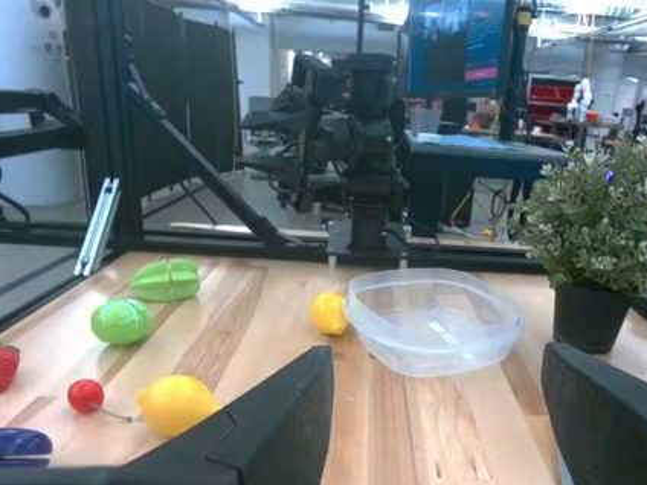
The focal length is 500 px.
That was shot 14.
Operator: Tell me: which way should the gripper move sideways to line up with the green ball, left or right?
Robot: left
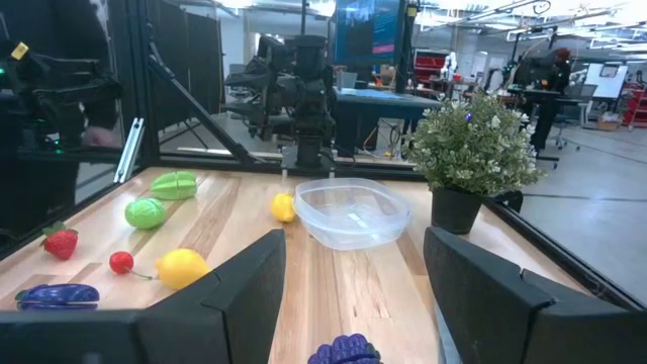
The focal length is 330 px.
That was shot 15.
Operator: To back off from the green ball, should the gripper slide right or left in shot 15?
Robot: right
